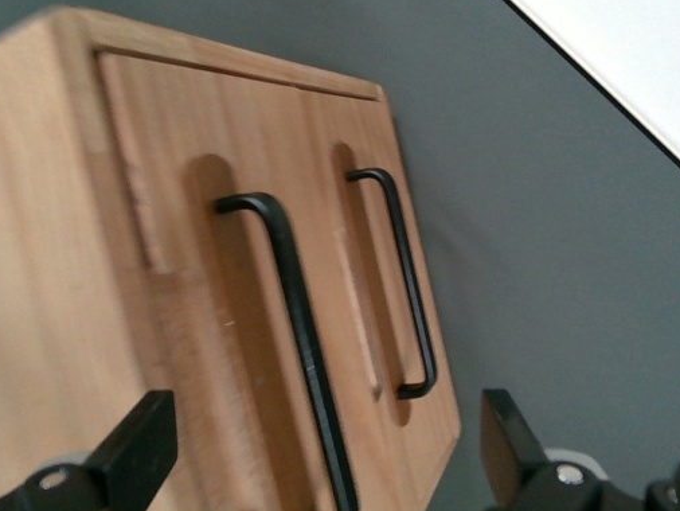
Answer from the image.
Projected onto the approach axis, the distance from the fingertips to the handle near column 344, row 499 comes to 6.4 cm.
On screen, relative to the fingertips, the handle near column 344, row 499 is lower.
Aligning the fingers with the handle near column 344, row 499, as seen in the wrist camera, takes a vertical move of 7.9 cm down.
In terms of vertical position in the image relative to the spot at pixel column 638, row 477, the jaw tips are further up.
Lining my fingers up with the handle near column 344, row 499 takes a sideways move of 0.4 cm to the right.
